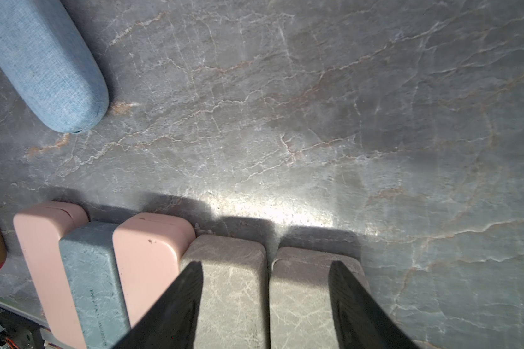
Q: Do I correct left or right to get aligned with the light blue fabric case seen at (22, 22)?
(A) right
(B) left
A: B
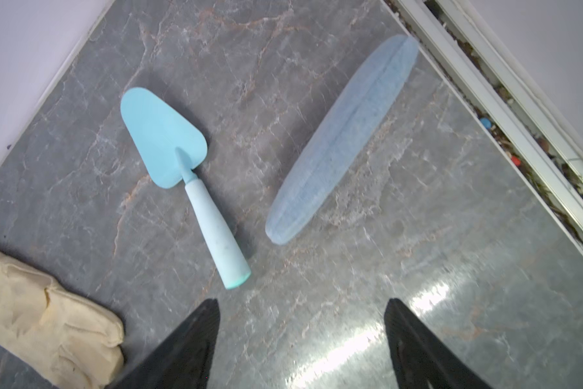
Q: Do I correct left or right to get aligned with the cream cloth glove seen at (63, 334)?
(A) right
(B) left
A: B
